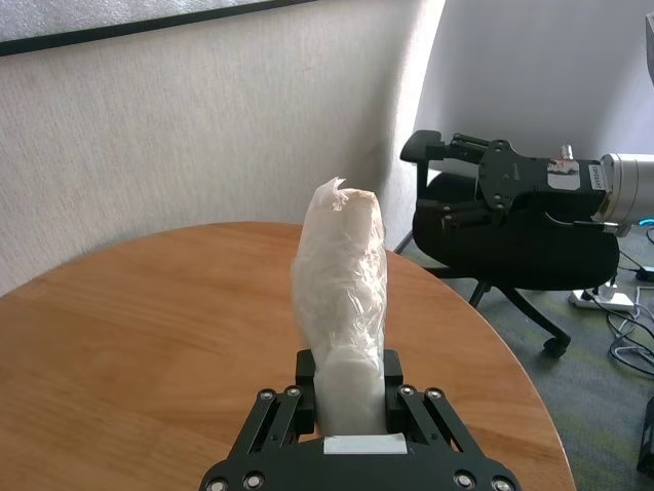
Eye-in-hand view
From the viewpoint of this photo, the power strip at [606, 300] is 1459 mm away.
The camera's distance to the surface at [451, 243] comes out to 1083 mm.
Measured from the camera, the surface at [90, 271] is 487 mm away.
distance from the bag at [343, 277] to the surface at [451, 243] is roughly 972 mm
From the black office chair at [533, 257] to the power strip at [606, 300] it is 697 mm.
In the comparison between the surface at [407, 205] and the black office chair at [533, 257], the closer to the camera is the black office chair at [533, 257].
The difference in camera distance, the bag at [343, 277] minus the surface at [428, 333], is -237 mm.
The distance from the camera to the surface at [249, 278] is 475 mm.
